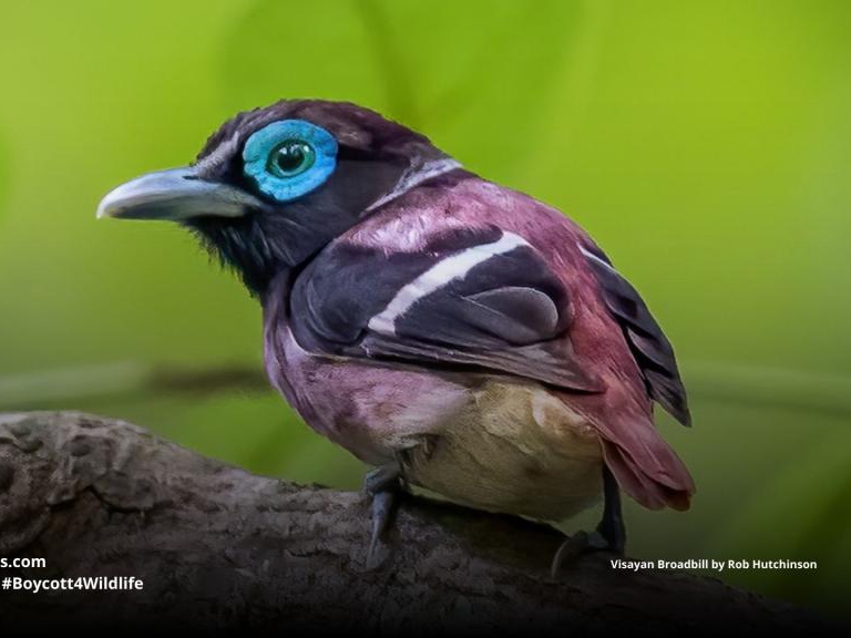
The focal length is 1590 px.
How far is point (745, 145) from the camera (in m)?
0.342
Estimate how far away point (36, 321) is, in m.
0.347
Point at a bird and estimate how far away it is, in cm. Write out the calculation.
Pixel: (433, 317)
Edges: (206, 148), (687, 507)
Size in pixels = sqrt((687 - 206)^2 + (507 - 148)^2) = 600 px
Real size: about 11.3 cm
Distance = focal length * real size / size in pixels = 1590 * 11.3 / 600 = 29.9 cm
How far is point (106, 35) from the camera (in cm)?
34.7
